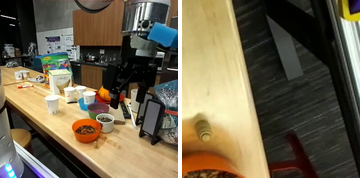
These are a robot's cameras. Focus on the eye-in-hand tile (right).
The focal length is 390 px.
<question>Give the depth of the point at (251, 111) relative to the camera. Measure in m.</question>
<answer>About 0.409 m.</answer>
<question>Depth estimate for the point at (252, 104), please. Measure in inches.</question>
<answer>The depth is 16.1 in.</answer>
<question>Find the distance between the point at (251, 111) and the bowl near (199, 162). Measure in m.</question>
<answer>Roughly 0.075 m.</answer>
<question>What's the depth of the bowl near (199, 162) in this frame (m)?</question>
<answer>About 0.389 m from the camera.</answer>
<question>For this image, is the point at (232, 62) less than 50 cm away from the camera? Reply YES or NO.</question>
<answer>YES.</answer>
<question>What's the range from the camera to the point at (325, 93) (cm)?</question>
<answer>The point at (325, 93) sits about 169.5 cm away.</answer>
